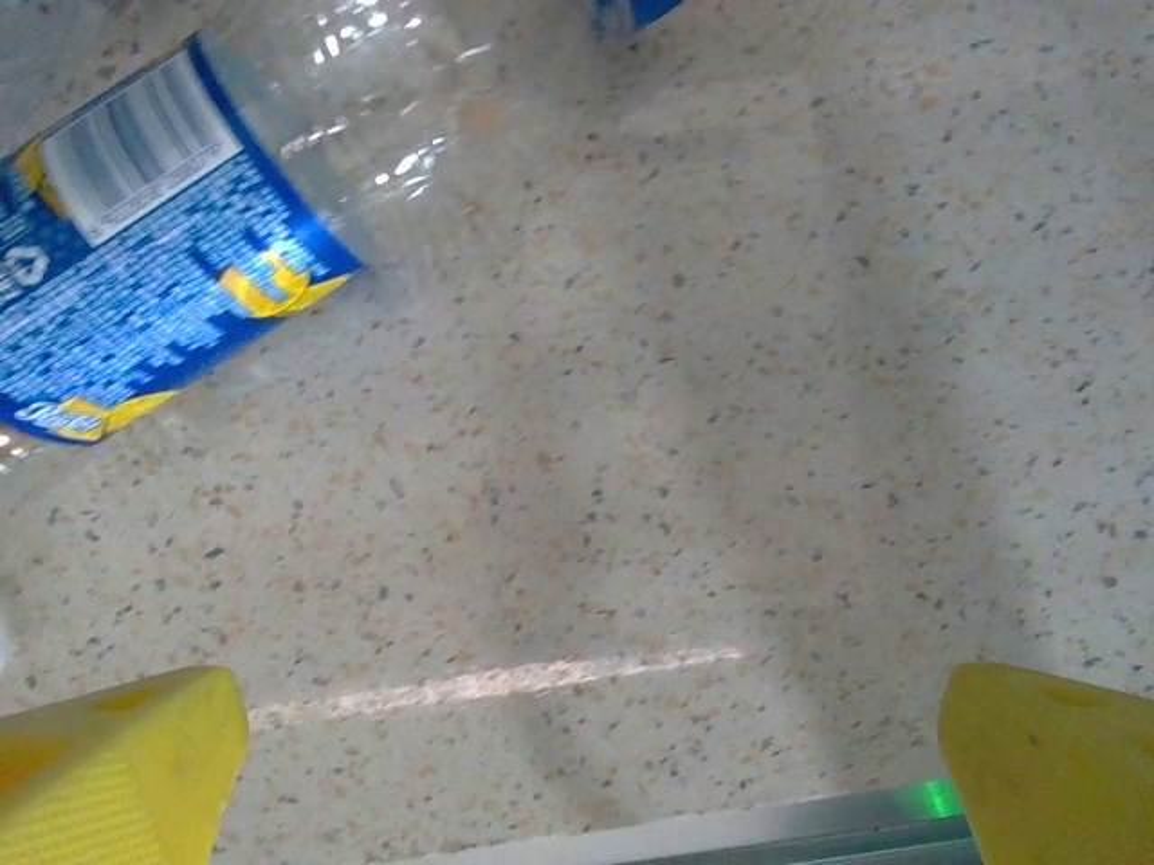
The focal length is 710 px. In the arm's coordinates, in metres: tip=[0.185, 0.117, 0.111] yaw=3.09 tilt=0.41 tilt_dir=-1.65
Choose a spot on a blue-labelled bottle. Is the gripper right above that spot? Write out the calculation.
Blue-labelled bottle: at (163, 307)
Where the gripper would land: (584, 545)
Offset right in the picture ≈ -0.082 m
Offset up in the picture ≈ 0.060 m
Picture right, in the arm's axes = (cos(yaw), sin(yaw)) = (cos(3.09), sin(3.09)) = (-0.999, 0.052)
Picture up, in the arm's axes = (-sin(yaw), cos(yaw)) = (-0.052, -0.999)
Move = offset right · picture right + offset up · picture up = -0.082 · (-0.999, 0.052) + 0.060 · (-0.052, -0.999) = (0.079, -0.064) m
Target = tip + move = (0.185, 0.117) + (0.079, -0.064) = (0.264, 0.053) m
Length of the move = √(0.079² + (-0.064)²) = 0.102 m
Lined up (within 0.02 m)? 0.102 ≥ 0.02, so no
